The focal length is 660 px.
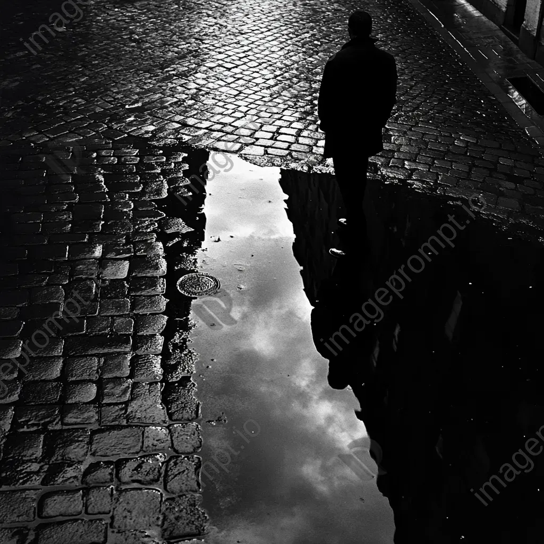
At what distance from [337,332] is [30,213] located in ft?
11.5

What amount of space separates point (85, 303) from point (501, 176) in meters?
5.26

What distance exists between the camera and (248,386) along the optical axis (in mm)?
4883

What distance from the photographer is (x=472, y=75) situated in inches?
447

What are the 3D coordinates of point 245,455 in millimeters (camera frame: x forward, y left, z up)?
(4301, 176, -1201)

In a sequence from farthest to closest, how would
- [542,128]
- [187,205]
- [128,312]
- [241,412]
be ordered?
1. [542,128]
2. [187,205]
3. [128,312]
4. [241,412]

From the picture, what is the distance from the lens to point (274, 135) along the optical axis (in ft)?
28.5

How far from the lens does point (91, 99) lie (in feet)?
31.1

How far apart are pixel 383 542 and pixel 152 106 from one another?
712 centimetres

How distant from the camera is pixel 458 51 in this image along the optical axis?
1235cm

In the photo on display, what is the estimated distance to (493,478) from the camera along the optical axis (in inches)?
171

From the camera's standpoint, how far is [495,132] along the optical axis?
9273mm

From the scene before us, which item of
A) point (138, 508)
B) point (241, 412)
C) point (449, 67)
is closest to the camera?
point (138, 508)

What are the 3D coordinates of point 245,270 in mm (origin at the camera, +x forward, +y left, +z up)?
(6227, 254, 18)

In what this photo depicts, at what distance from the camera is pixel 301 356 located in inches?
207

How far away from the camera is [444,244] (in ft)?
22.2

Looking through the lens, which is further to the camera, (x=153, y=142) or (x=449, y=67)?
(x=449, y=67)

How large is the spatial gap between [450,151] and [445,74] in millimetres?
3258

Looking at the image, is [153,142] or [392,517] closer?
[392,517]

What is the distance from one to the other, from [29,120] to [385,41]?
6901 millimetres

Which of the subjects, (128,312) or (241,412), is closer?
(241,412)

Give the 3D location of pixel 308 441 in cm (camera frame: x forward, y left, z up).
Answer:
(446, -25, -115)

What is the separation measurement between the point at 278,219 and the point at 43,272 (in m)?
2.47
